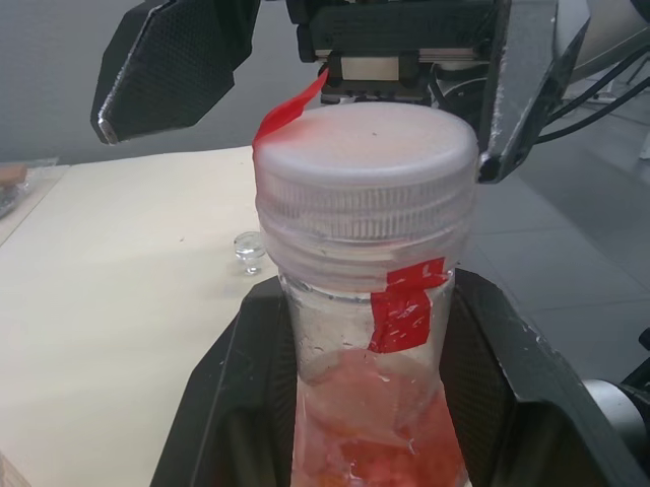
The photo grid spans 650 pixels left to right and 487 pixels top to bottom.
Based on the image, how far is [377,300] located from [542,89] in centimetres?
4.3

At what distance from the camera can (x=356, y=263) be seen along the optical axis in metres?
0.060

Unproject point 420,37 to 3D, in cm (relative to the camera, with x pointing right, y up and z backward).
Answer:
(2.5, 5.4, -10.6)

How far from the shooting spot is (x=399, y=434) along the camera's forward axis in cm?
9.0

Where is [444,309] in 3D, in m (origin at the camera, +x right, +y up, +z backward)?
(0.021, -0.012, -0.071)

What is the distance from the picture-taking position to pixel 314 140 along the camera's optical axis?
0.212 ft

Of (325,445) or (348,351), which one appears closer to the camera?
(348,351)

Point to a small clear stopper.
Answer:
(247,252)

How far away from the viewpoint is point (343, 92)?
0.129 meters

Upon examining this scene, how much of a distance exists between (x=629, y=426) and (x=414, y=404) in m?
0.367

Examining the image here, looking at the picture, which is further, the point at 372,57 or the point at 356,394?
the point at 372,57

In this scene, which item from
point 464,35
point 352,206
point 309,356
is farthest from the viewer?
point 464,35

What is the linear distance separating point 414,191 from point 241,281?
301 mm

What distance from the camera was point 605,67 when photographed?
0.239 meters

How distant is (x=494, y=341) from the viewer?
0.200 ft

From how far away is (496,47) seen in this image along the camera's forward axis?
0.225 feet

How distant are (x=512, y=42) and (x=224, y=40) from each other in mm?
70

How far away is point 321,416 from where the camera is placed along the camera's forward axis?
0.089m
